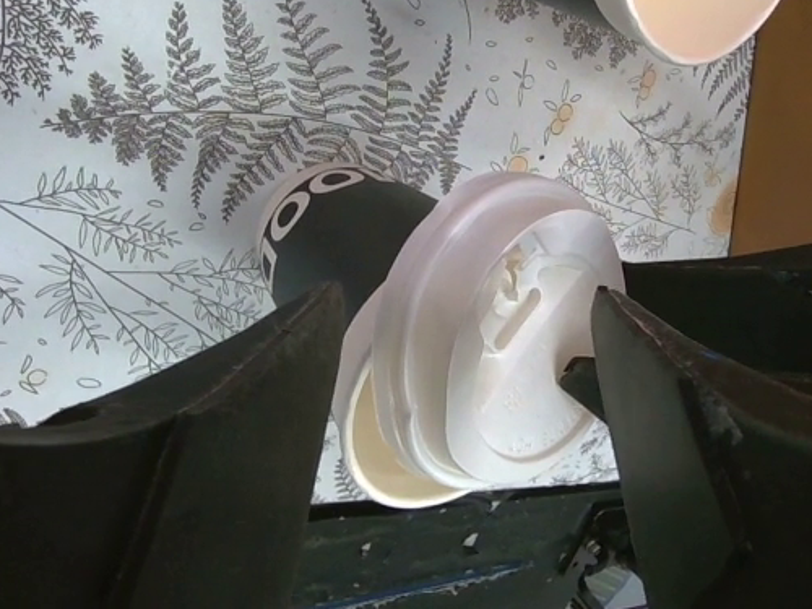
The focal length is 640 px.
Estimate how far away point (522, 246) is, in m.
0.158
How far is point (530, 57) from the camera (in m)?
0.288
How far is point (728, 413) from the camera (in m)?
0.076
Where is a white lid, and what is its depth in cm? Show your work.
Location: (476, 413)
Endpoints: (454, 485), (529, 176)
Size in pixels = sqrt((529 - 454)^2 + (485 - 176)^2) = 318 px
True size: about 8.3 cm
Distance from the camera = focal length * true size / size in pixels = 640 * 8.3 / 318 = 16.7 cm
